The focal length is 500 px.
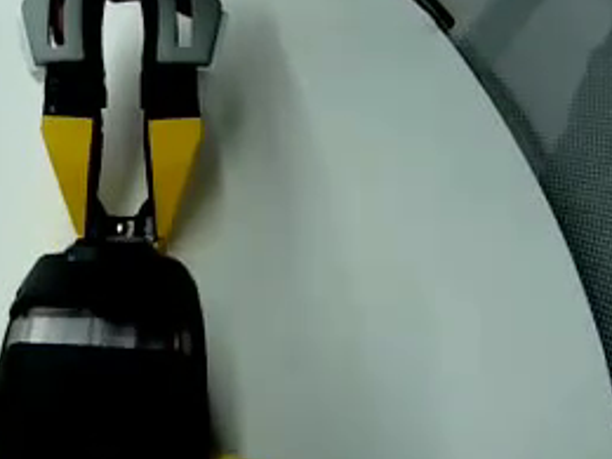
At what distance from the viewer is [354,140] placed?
0.920 ft

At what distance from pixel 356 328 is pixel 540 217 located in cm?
16.2

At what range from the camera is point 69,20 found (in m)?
0.17

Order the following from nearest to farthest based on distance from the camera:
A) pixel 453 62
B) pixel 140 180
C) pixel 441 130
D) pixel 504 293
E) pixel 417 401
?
pixel 417 401 < pixel 140 180 < pixel 504 293 < pixel 441 130 < pixel 453 62

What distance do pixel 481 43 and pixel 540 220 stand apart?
185 mm

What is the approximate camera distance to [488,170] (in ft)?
0.99

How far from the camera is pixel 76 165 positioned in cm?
17.2

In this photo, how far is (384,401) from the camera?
0.19 metres

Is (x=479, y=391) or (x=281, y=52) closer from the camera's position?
(x=479, y=391)

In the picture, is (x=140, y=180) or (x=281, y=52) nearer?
(x=140, y=180)

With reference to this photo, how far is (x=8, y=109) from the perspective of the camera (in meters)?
0.23

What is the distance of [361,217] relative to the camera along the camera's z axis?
24.5 cm

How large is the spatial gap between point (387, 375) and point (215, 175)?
0.12 m

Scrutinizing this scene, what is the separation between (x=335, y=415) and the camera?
0.18 m

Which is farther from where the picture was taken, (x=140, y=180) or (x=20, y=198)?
(x=140, y=180)

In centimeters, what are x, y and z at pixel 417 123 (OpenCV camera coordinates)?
(7.5, -6.5, 30.9)

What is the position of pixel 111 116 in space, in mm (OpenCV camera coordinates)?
(-100, -61, 243)

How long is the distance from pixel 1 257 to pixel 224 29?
0.728 ft

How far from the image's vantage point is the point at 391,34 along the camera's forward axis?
0.38 metres

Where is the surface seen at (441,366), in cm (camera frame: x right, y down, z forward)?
(6.3, 5.7, 20.9)

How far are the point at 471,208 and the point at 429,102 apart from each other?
90 millimetres

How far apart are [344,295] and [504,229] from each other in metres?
0.12

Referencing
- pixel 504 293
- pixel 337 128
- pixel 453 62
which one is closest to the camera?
pixel 504 293
